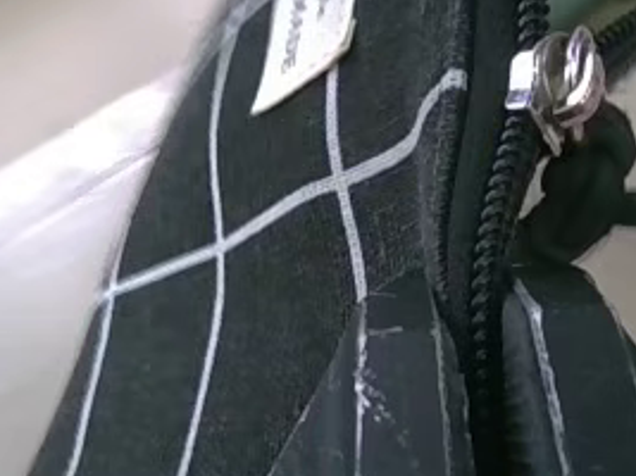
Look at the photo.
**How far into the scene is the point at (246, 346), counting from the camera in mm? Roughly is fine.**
132 mm

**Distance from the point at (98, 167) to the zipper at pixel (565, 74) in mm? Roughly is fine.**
168 mm

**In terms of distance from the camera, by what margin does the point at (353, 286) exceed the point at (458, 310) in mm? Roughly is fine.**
30 mm

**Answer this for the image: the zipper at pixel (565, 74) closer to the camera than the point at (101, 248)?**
yes

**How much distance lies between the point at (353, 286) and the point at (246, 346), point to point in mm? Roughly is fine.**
25 mm

